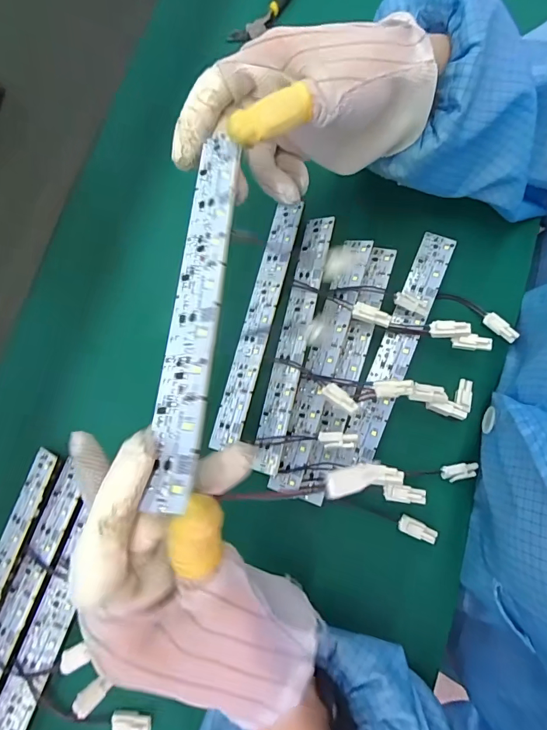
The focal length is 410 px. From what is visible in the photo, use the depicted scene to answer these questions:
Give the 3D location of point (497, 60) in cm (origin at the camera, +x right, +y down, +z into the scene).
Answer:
(12.4, -16.9, 22.3)

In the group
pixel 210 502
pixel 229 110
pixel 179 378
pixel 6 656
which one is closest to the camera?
pixel 210 502

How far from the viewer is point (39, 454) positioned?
0.289m

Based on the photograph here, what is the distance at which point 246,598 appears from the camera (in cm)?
16.6

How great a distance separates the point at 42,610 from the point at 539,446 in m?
0.320

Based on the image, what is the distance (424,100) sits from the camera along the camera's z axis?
0.715ft

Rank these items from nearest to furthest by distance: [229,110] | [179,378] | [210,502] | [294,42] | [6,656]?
[210,502], [179,378], [294,42], [229,110], [6,656]

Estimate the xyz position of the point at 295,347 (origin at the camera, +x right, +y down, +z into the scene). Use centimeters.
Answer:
(1.6, -1.3, 29.8)

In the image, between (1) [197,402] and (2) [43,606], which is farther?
(2) [43,606]

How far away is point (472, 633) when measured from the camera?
0.985ft

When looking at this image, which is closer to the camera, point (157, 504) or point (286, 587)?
point (157, 504)

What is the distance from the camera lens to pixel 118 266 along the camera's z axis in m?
0.351

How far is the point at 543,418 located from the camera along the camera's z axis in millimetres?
218

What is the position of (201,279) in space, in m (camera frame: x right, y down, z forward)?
(-0.033, -0.040, 0.190)

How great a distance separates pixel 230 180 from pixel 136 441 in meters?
0.137

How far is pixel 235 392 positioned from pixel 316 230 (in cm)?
13.8

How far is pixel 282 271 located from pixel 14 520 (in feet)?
0.826

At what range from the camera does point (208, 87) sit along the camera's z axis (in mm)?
217

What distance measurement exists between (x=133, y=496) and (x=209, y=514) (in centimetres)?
2.9

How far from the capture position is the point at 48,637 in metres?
0.275

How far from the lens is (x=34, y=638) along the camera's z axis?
27.7 cm

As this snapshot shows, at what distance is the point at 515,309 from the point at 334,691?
1.001 feet

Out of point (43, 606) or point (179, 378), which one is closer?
point (179, 378)
